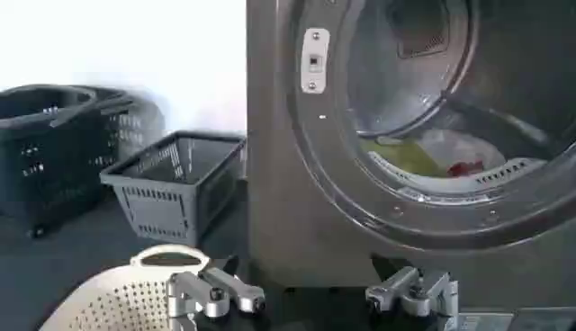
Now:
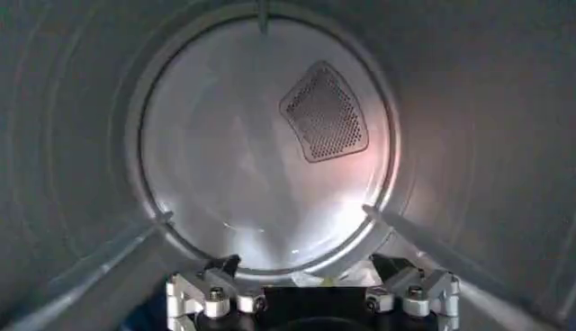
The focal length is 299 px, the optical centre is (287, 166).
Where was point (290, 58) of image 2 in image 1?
out of view
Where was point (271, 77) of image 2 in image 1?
out of view
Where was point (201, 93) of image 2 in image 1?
out of view
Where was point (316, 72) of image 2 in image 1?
out of view
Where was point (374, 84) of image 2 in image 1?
out of view
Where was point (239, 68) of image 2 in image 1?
out of view
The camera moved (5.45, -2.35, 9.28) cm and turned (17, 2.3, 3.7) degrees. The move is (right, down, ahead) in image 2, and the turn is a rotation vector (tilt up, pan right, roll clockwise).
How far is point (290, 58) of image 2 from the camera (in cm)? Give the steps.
Same point in image 1: out of view, so can't triangulate
Depth ≈ 70.2 cm
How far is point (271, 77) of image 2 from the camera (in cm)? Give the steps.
Same point in image 1: out of view, so can't triangulate
Depth ≈ 71.3 cm
